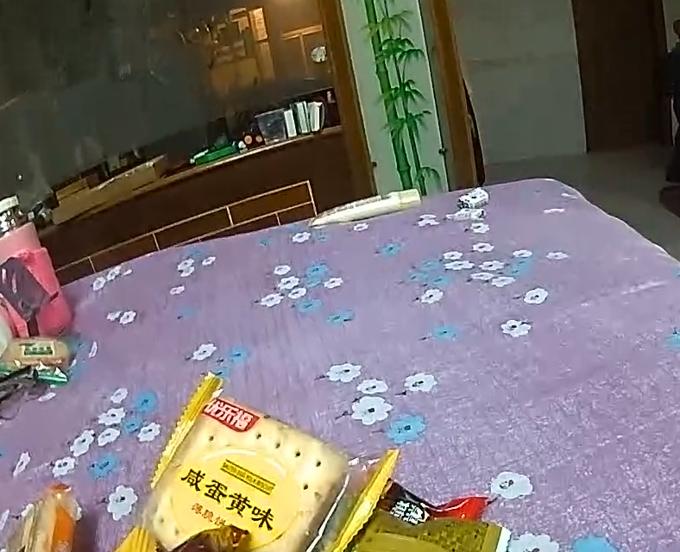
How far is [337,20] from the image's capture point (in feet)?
3.858

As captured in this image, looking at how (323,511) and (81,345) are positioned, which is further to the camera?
(81,345)

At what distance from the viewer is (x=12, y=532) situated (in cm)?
26.6

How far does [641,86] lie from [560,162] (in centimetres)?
120.3

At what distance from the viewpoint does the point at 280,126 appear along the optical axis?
127.9 cm

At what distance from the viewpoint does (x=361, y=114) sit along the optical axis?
126.7 centimetres

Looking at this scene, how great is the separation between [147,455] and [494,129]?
14.575ft

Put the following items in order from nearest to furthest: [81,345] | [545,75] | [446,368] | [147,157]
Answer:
1. [446,368]
2. [81,345]
3. [147,157]
4. [545,75]

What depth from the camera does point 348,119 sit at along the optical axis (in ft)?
4.105

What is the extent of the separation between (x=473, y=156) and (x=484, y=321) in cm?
103.7

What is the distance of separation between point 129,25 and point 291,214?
0.972 m

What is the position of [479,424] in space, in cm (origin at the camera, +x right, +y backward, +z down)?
(7.0, -25.5, 7.5)

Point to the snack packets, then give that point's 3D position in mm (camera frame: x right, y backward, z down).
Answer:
(246,512), at (-37, -179, 84)

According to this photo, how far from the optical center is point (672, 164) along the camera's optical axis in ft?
9.082

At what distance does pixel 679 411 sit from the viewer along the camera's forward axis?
21.5 cm

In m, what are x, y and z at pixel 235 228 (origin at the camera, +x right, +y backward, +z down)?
(-0.261, -1.306, -0.125)

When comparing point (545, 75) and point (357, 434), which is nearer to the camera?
point (357, 434)

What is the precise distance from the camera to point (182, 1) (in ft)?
5.068

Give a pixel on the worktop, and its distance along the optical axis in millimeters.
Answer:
[625, 374], 256 millimeters
